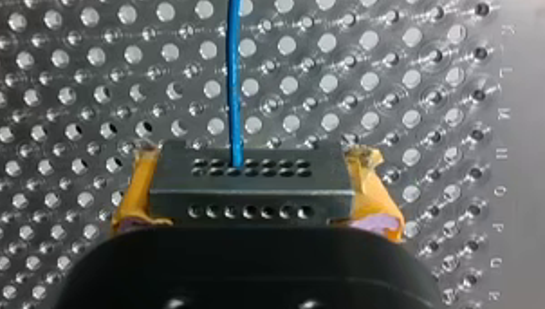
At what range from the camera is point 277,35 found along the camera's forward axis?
27.7cm

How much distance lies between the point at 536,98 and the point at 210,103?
0.171 m

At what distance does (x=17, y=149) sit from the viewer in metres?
0.303

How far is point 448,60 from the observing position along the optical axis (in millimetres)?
287

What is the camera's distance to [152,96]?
29.0 centimetres

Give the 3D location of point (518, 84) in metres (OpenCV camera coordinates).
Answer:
(0.127, -0.036, 0.287)

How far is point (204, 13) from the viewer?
27.3cm

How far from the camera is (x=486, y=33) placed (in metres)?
0.281

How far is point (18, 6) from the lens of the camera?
0.912 ft

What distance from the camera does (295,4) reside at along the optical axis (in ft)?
0.895

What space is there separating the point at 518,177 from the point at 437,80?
0.232ft

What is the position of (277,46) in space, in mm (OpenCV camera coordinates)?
(2, -56, 280)

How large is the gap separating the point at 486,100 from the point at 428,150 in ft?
0.129

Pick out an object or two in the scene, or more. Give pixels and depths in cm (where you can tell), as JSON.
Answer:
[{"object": "perforated tabletop", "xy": [4, 49], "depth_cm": 28.7}, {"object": "connector", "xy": [246, 183]}, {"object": "blue cable", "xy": [235, 40]}]

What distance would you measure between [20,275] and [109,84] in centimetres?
13.9
